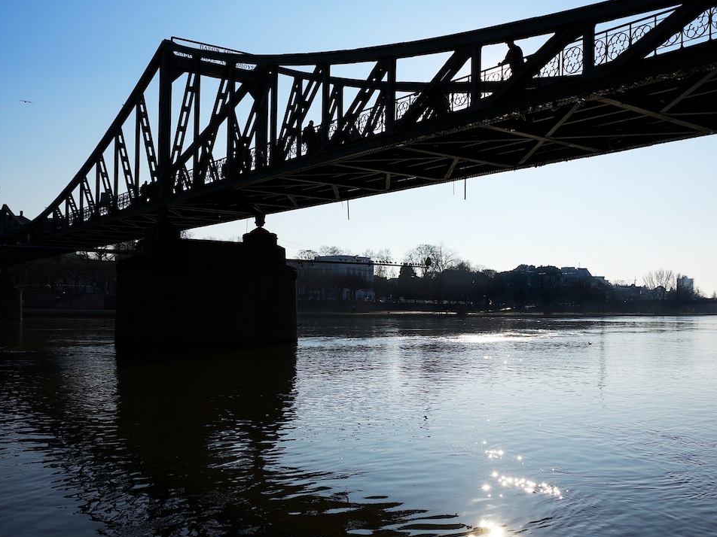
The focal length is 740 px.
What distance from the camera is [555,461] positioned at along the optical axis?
43.0 ft

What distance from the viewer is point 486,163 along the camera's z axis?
2942cm

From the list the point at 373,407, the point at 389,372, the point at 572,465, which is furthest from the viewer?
the point at 389,372

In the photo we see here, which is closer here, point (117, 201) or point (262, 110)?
point (262, 110)

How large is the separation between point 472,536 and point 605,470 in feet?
14.2

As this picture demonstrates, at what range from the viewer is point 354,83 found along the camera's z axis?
34415 millimetres

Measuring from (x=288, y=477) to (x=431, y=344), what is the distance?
36.8 meters

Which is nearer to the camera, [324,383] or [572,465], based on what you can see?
[572,465]

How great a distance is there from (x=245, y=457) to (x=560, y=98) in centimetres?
1296

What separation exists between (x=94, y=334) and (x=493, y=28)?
1716 inches

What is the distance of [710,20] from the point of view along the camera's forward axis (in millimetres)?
17061

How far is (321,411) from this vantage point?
62.9 ft

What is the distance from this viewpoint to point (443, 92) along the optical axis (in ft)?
81.8

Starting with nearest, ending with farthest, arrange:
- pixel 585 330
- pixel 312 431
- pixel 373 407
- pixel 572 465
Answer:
1. pixel 572 465
2. pixel 312 431
3. pixel 373 407
4. pixel 585 330

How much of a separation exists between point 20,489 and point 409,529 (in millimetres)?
6153

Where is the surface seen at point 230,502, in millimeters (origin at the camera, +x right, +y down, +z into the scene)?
(-1805, 3304, 10704)

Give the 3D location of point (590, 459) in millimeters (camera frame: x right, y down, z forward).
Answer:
(4195, 3455, 13270)

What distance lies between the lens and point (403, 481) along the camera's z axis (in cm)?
1176

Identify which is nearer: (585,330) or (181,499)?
(181,499)

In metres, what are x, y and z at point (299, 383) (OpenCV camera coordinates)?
(-1.99, 3.89, 25.48)

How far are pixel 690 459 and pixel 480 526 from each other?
19.5ft

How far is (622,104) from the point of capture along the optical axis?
20.3m

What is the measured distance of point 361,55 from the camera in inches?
1157
